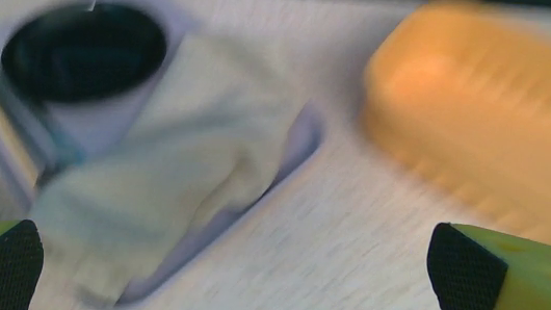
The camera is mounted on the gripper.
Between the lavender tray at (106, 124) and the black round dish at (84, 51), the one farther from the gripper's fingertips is the black round dish.
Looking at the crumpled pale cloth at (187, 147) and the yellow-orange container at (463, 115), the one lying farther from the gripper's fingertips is the yellow-orange container.
